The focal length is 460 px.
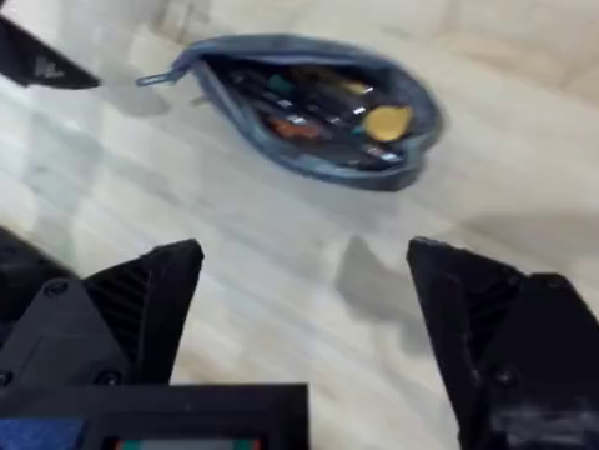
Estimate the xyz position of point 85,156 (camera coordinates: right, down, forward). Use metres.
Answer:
(-0.245, -0.078, 0.522)

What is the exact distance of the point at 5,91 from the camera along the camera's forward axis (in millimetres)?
556

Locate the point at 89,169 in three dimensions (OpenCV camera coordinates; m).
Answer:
(-0.240, -0.064, 0.520)

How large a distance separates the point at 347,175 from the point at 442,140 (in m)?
0.114

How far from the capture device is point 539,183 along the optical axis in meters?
0.381

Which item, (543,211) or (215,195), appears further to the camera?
(215,195)

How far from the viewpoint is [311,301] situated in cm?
44.3

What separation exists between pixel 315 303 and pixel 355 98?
7.69 inches

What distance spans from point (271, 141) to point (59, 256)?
32.6cm

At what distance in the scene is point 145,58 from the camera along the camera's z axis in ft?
1.627

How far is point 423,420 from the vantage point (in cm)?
41.3

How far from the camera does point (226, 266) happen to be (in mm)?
470

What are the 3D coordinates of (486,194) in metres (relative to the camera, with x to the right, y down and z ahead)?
(0.161, -0.027, 0.394)

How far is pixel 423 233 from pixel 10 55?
36.9 centimetres

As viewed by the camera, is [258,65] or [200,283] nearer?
[258,65]

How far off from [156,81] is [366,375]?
34.0cm

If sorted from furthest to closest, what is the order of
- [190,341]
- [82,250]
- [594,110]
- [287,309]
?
[82,250], [190,341], [287,309], [594,110]

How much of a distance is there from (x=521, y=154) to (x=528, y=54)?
85 millimetres

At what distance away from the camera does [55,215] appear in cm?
53.7

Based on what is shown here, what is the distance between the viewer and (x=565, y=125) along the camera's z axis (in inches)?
14.74

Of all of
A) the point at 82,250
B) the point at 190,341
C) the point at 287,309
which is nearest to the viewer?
the point at 287,309

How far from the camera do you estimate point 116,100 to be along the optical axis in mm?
508

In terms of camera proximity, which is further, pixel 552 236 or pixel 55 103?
pixel 55 103
